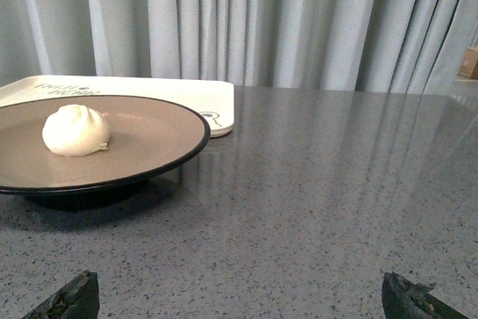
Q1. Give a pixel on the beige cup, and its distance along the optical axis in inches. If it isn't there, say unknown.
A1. unknown

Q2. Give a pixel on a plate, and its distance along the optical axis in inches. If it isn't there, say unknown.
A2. 169,160, 9.5 inches

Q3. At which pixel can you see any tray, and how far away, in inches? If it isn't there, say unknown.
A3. 187,92, 23.5 inches

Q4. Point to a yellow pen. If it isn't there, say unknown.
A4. unknown

